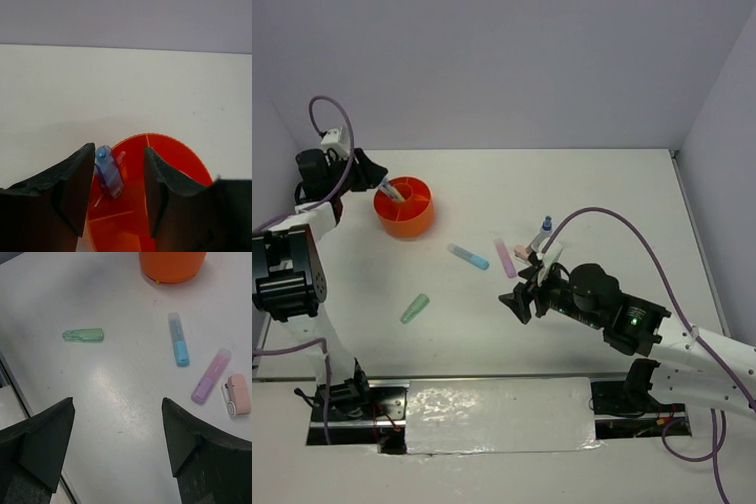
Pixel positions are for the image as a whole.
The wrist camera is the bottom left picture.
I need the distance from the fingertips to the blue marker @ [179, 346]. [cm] I estimate 27.2 cm.
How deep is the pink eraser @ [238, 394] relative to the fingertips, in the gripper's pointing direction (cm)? Roughly 10.6 cm.
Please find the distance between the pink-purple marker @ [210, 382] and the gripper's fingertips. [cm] 25.7 cm away.
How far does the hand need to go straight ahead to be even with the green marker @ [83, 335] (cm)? 25.8 cm or so.
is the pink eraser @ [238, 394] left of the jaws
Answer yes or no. no
